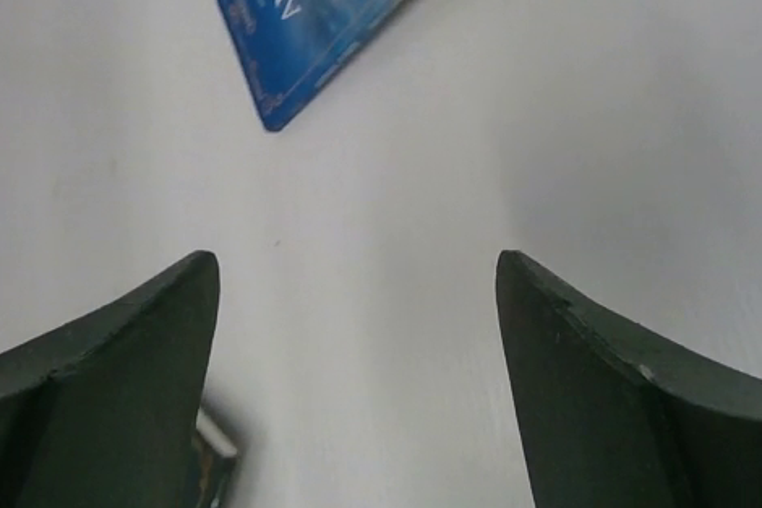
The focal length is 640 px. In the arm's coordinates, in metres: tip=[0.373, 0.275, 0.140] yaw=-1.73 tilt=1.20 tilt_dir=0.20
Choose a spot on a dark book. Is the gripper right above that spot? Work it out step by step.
Dark book: pixel (216, 455)
Going straight down, the gripper lands at: (569, 280)
Error right in the picture ≈ -0.184 m
Error up in the picture ≈ -0.084 m
Picture right, in the arm's axes = (cos(yaw), sin(yaw)) = (cos(-1.73), sin(-1.73)) = (-0.159, -0.987)
Picture up, in the arm's axes = (-sin(yaw), cos(yaw)) = (0.987, -0.159)
Move = error right × picture right + error up × picture up = -0.184 × (-0.159, -0.987) + (-0.084) × (0.987, -0.159) = (-0.054, 0.195) m
New position = tip + move = (0.373, 0.275) + (-0.054, 0.195) = (0.319, 0.470) m
Distance to move = √((-0.054)² + 0.195²) = 0.202 m
Lined up (within 0.02 m)? 0.202 ≥ 0.02, so no
